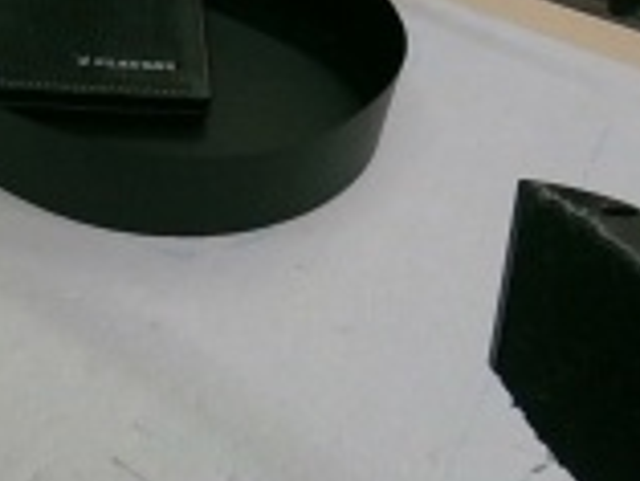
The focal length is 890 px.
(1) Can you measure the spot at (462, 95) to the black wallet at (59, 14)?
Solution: about 148 millimeters
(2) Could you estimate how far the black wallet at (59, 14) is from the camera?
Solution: about 301 millimeters
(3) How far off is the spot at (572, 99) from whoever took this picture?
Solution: about 352 millimeters
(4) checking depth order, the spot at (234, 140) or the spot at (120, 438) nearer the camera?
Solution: the spot at (120, 438)
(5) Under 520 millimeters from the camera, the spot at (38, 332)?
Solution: yes
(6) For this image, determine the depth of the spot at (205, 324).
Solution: about 232 millimeters
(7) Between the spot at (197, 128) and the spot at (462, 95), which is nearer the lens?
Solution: the spot at (197, 128)
